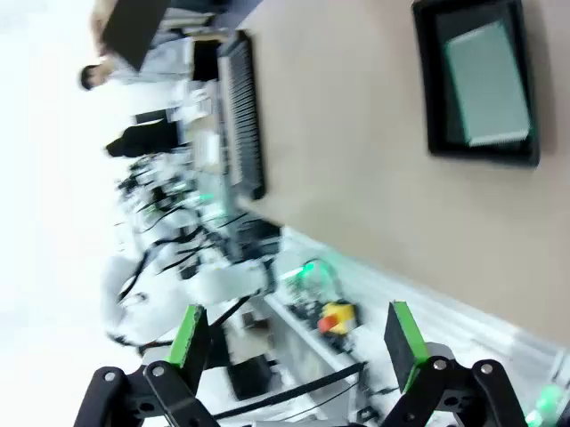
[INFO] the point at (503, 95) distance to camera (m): 0.24
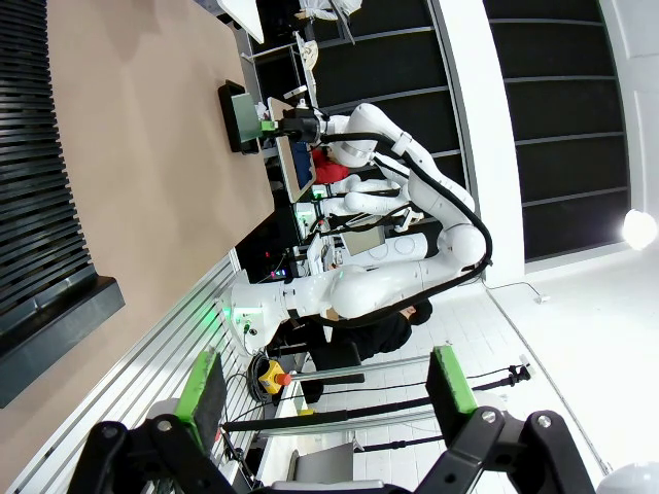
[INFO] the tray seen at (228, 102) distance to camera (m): 0.82
